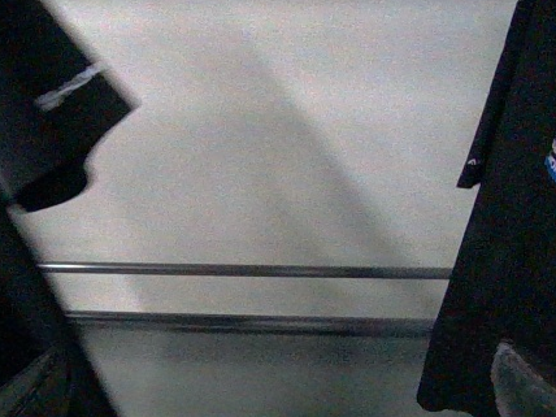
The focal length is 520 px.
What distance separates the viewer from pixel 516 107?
2.317 feet

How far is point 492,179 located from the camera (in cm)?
74.4

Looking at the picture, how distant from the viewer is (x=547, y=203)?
2.262 feet

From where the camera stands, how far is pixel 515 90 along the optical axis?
0.71 m

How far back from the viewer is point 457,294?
83.6 centimetres

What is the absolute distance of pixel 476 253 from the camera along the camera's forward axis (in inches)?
31.15

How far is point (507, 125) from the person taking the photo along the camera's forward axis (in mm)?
718

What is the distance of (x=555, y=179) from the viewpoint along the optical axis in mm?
667
